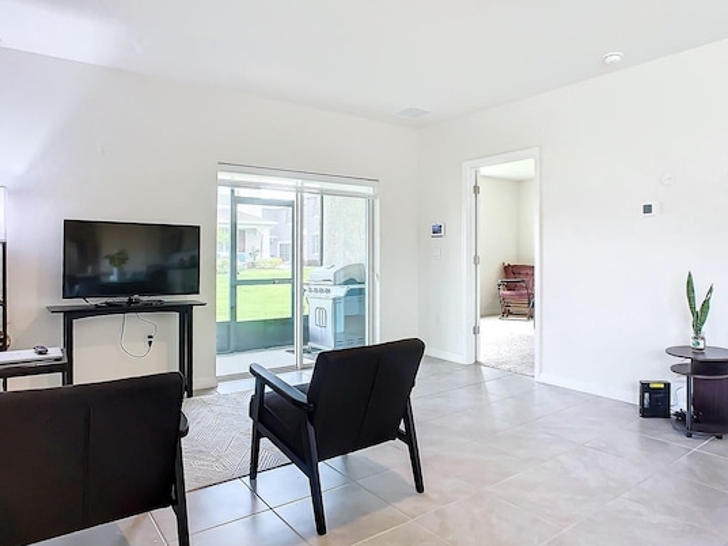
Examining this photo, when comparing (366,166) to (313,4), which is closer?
(313,4)

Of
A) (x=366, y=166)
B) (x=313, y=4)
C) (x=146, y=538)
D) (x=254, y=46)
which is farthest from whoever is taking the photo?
(x=366, y=166)

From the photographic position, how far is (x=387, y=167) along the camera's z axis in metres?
6.02

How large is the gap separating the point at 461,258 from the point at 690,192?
8.06 ft

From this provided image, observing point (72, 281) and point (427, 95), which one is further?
point (427, 95)

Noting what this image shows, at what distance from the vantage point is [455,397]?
4412 millimetres

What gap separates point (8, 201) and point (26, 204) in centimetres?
11

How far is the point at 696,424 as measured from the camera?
345 centimetres

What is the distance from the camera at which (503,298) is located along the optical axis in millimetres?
9276

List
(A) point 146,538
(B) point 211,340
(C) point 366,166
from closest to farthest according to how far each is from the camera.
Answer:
(A) point 146,538, (B) point 211,340, (C) point 366,166

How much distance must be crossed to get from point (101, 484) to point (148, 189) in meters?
3.17

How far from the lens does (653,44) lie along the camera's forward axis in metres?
3.56

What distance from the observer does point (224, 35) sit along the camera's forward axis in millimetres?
3534

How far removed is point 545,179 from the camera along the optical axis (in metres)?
4.74

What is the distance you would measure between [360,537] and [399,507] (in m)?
0.32

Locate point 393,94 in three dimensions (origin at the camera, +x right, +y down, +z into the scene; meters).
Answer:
(0.28, -1.73, 4.80)

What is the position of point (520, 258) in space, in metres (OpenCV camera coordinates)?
(3.24, -0.30, 10.25)

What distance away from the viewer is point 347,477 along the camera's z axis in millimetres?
2887

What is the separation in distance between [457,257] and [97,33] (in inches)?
158

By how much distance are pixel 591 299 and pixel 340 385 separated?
303 cm

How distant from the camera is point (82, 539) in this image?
230 cm

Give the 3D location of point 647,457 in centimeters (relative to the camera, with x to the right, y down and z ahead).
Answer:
(176, 114, 310)

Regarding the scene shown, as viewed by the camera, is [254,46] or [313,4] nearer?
[313,4]
